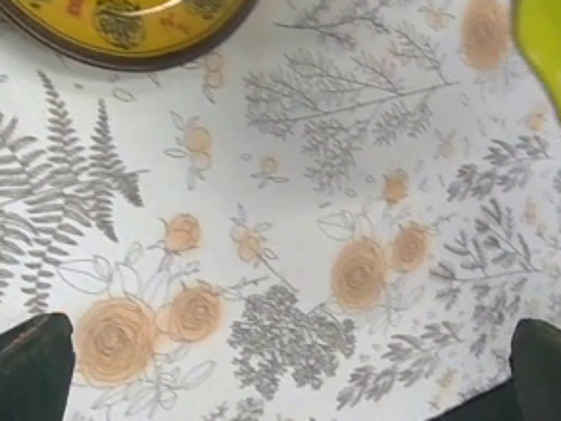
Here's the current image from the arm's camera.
1. I'm wondering how far point (266,68) is from point (460,302).
[a] 11.7 cm [b] 20.7 cm
[b]
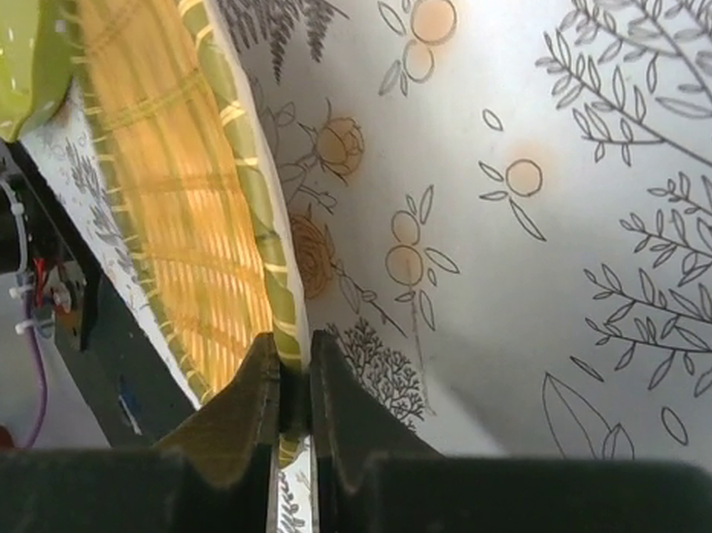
2. I'm wondering how far point (184,213) is from point (697,429).
[a] 8.7 cm [b] 15.5 cm [c] 27.6 cm
[b]
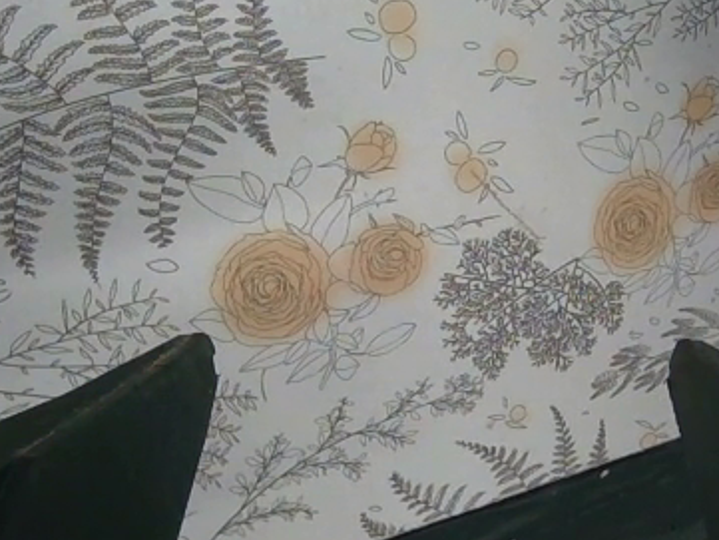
3. I'm wondering how far point (425,273) is from point (409,68).
[a] 4.8 cm [b] 11.0 cm [c] 3.2 cm [d] 7.3 cm
[d]
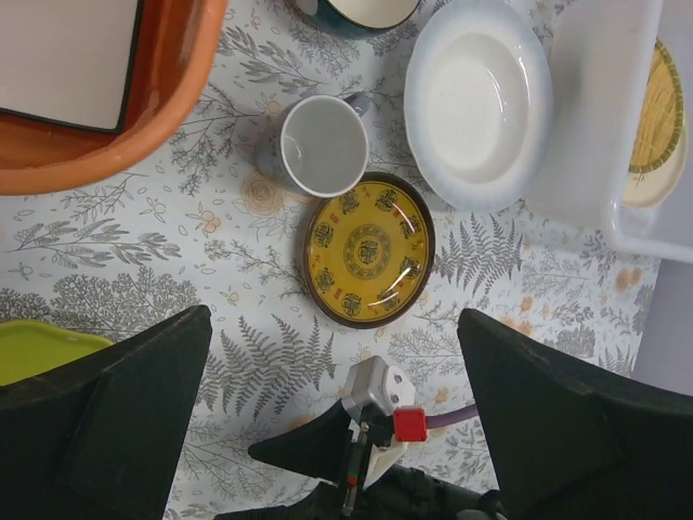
4. I'm wondering how far point (316,135) is from point (300,304).
[a] 8.7 cm [b] 49.1 cm [c] 15.5 cm [d] 27.6 cm
[c]
